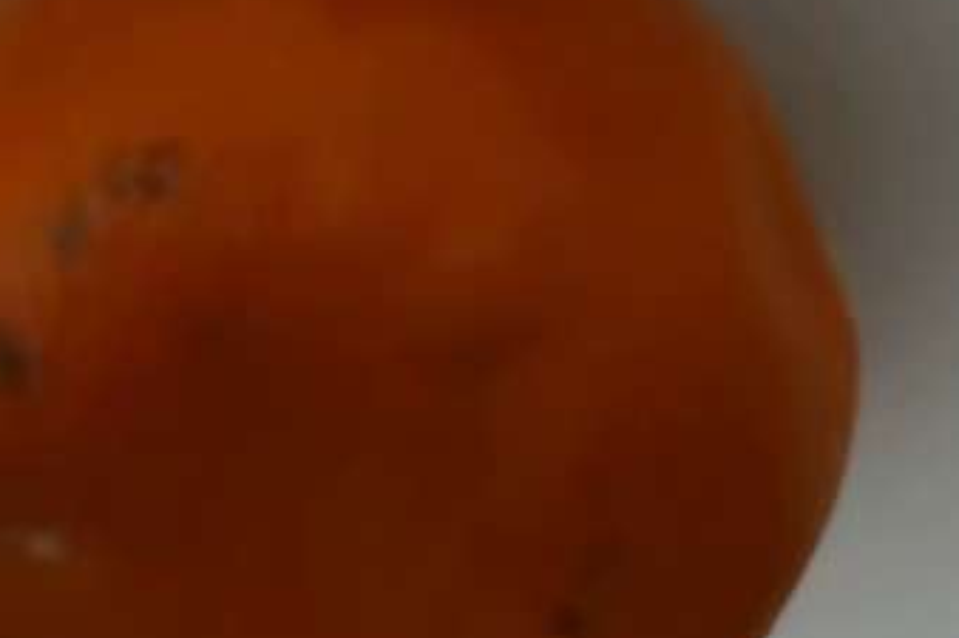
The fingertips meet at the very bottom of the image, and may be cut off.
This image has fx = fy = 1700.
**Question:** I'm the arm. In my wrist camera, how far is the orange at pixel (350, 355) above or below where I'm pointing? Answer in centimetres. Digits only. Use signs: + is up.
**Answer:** 2.3

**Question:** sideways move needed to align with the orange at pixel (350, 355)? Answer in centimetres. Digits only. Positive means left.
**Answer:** 0.5

